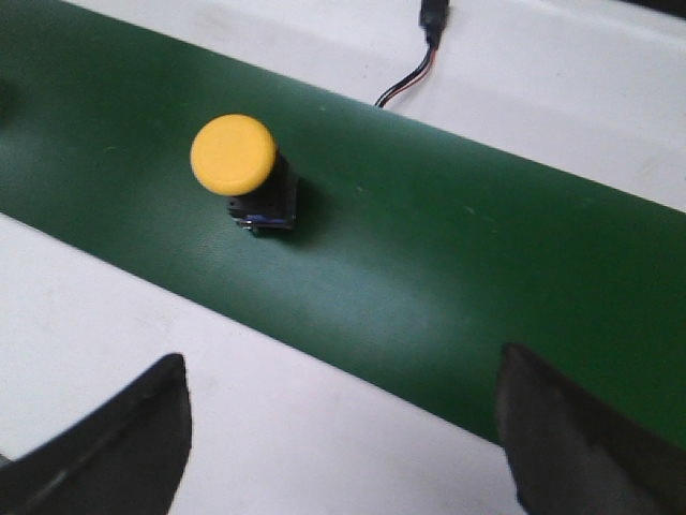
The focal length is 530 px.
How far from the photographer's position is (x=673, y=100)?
14.17 inches

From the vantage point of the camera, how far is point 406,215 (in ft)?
0.962

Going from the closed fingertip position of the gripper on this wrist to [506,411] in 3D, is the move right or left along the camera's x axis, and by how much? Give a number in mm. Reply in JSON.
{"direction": "right", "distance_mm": 31}

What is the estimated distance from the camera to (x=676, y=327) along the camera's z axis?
0.870ft

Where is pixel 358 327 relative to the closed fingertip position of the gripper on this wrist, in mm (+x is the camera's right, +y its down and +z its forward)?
(7, 12, 166)

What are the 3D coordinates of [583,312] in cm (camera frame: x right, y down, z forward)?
(12.5, 3.5, 27.2)

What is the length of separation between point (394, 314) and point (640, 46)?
26.9 centimetres

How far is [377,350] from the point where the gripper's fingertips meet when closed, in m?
0.165

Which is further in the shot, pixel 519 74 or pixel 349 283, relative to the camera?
pixel 519 74

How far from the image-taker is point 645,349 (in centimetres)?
26.5

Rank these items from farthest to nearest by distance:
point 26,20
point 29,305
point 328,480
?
point 29,305
point 26,20
point 328,480

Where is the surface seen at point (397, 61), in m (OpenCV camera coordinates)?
(0.042, -0.135, 0.390)

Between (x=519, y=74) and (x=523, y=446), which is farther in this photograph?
(x=519, y=74)

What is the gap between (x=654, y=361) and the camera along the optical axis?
0.863 ft

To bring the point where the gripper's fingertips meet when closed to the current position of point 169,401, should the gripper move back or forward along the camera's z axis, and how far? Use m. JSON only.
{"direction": "back", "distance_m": 0.018}

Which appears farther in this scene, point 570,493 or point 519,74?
point 519,74

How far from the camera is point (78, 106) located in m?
0.336

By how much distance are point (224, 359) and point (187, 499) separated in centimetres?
8.9

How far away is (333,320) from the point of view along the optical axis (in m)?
0.285

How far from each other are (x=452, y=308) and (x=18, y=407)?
304 millimetres

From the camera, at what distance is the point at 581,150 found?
1.176 feet

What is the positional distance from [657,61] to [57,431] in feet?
1.581

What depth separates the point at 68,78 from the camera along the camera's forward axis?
343mm

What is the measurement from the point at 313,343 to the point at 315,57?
8.85 inches

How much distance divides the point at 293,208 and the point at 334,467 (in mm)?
169

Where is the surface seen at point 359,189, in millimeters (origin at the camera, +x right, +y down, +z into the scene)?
(11, -32, 300)

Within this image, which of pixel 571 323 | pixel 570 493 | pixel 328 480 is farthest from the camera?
pixel 328 480
